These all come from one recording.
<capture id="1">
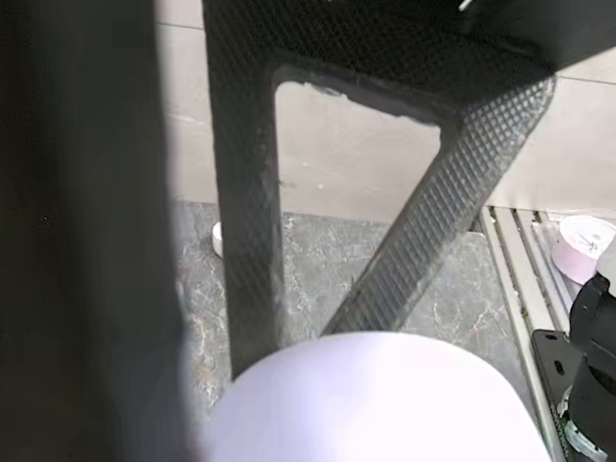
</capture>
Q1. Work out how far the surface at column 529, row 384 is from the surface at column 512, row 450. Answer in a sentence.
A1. The distance separating the surface at column 529, row 384 and the surface at column 512, row 450 is roughly 46.0 centimeters.

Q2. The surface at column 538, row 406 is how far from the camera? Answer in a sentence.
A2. The estimated depth of the surface at column 538, row 406 from the camera is 47.0 centimeters.

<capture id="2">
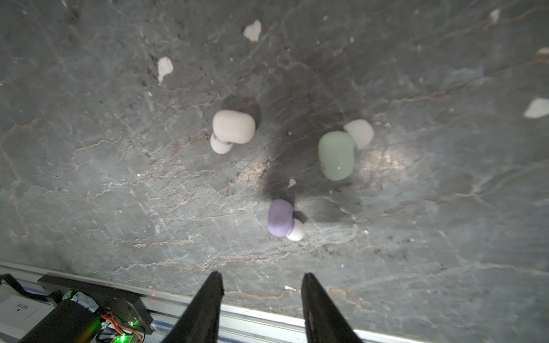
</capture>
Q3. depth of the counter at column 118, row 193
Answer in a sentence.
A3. The range from the camera to the counter at column 118, row 193 is 15.9 centimeters.

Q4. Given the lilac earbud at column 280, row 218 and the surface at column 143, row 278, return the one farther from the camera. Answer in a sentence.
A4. Comparing the lilac earbud at column 280, row 218 with the surface at column 143, row 278, the object at greater depth is the surface at column 143, row 278.

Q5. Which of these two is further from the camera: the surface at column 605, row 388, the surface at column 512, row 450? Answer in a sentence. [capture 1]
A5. Of the surface at column 605, row 388 and the surface at column 512, row 450, the more remote from the camera is the surface at column 605, row 388.

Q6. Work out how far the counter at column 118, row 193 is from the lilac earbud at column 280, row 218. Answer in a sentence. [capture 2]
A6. The counter at column 118, row 193 and the lilac earbud at column 280, row 218 are 13.9 centimeters apart.

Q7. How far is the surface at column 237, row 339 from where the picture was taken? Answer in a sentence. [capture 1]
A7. The z-distance from the camera to the surface at column 237, row 339 is 10.9 centimeters.

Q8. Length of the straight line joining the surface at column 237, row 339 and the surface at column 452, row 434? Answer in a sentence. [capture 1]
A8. The surface at column 452, row 434 lies at a distance from the surface at column 237, row 339 of about 4.7 centimeters.

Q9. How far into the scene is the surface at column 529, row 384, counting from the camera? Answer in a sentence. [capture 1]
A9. The distance between the lens and the surface at column 529, row 384 is 49.1 centimeters.

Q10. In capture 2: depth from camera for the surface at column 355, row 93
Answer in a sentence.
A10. In camera coordinates, the surface at column 355, row 93 has a depth of 8.4 centimeters.

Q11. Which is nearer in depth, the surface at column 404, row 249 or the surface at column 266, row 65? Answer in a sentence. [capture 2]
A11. Weighing the surface at column 404, row 249 against the surface at column 266, row 65 for camera distance, the nearer is the surface at column 266, row 65.

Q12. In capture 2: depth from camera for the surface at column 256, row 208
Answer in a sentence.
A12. Along the camera's viewing axis, the surface at column 256, row 208 is 12.7 centimeters out.

